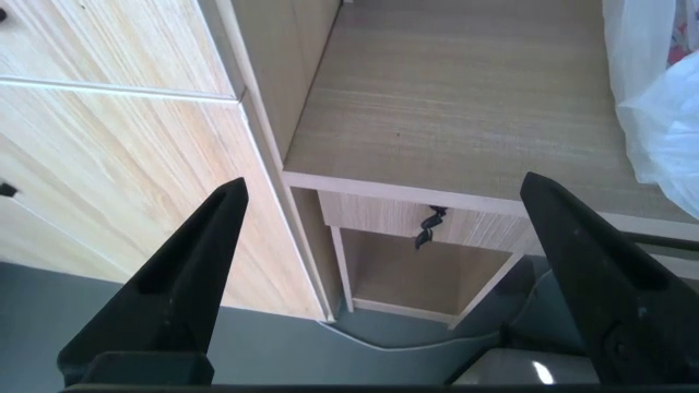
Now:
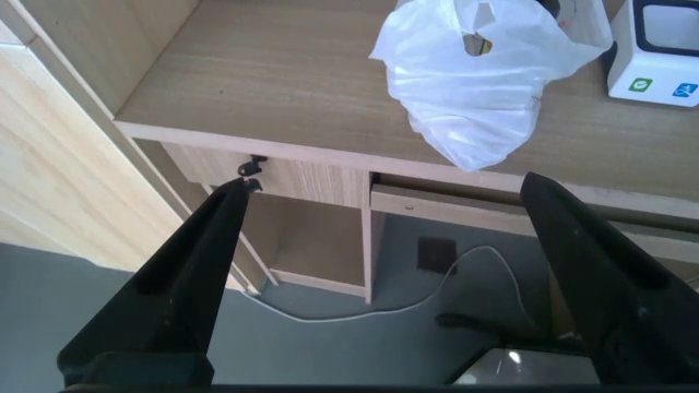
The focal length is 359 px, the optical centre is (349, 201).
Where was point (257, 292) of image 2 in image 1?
[333, 319]
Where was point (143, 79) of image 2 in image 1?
[300, 119]
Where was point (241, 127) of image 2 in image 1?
[437, 178]
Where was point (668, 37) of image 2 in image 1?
out of view
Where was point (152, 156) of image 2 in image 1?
[299, 203]
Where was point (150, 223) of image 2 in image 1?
[263, 268]
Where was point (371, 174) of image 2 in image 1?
hidden
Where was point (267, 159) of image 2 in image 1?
[446, 210]
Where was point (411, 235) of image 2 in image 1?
hidden
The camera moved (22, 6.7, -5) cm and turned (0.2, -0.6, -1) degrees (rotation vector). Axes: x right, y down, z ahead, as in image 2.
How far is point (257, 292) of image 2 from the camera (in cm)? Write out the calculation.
Same point in image 1: (333, 319)
Lens distortion: small
Without the rotation = (333, 319) rotated by (-0.2, 0.6, 1) degrees = (335, 320)
Shift in x = 335 - 257 = 78 px
Pixels from centre = 335 - 349 = -14 px
Depth = (focal length * move right - pixels from centre * move ahead) / shift = (359 * 22 - (-14) * (-5)) / 78 = (7898 - 70) / 78 = 7828 / 78 = 100.4 cm
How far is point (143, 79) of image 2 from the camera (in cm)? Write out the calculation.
Same point in image 1: (300, 119)
Lens distortion: small
Without the rotation = (300, 119) rotated by (-0.2, 0.6, 1) degrees = (305, 120)
Shift in x = 305 - 143 = 162 px
Pixels from centre = 305 - 349 = -44 px
Depth = (focal length * move right - pixels from centre * move ahead) / shift = (359 * 22 - (-44) * (-5)) / 162 = (7898 - 220) / 162 = 7678 / 162 = 47.4 cm
